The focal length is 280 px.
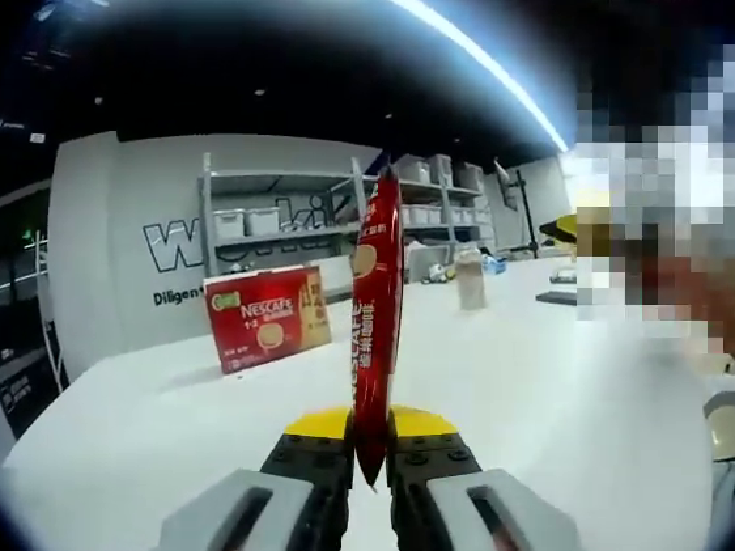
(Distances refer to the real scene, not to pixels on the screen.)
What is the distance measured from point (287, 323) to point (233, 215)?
1.845 meters

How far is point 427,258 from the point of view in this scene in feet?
7.883

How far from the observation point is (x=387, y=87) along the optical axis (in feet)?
7.687

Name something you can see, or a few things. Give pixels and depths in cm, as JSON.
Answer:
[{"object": "table", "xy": [532, 395], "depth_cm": 23.1}, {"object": "coffee pouch", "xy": [376, 330], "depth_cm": 10.0}, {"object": "box", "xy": [268, 318], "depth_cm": 50.6}, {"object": "cup", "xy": [470, 279], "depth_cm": 68.1}]

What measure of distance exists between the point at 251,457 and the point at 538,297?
2.310ft

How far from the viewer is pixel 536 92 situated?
7.251 feet

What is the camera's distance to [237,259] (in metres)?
2.532

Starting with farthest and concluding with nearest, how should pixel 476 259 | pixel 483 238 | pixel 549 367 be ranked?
pixel 483 238 > pixel 476 259 > pixel 549 367

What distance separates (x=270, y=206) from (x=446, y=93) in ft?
7.614

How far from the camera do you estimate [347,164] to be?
344.6cm

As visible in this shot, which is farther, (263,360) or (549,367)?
(263,360)

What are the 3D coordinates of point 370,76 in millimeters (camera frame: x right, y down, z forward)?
(7, -1900, 2136)

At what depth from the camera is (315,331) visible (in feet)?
1.873

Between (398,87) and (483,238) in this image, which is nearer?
(398,87)

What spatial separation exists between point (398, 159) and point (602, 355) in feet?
13.913

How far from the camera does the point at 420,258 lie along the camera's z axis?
238.1 cm

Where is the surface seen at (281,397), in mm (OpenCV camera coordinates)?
(-122, 169, 347)

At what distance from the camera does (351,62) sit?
1.885 meters
